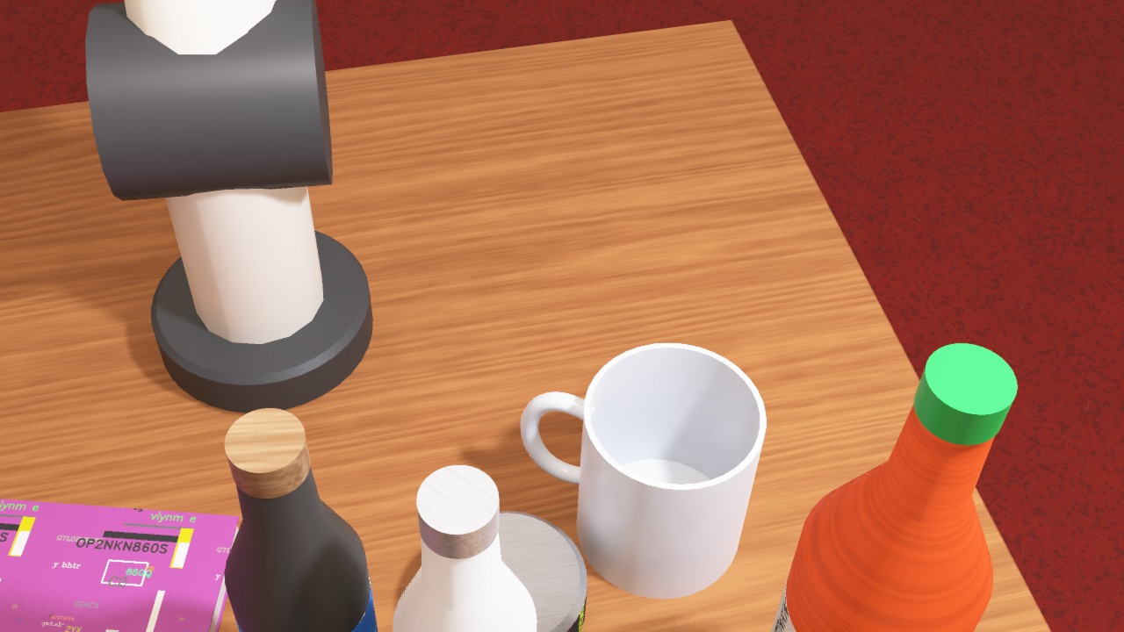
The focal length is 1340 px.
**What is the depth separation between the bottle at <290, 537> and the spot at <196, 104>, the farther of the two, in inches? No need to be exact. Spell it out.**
five inches

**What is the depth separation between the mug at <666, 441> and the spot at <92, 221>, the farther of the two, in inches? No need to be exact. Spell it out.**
five inches

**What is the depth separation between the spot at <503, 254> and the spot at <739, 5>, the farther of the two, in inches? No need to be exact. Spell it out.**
fifty-one inches

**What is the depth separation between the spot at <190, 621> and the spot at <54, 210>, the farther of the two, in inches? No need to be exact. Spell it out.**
nine inches

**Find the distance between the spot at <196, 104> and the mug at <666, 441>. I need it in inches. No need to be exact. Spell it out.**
twelve inches

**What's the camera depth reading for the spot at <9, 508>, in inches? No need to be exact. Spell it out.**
twenty-nine inches

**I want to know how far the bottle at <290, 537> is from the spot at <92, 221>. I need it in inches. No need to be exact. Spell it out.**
eighteen inches

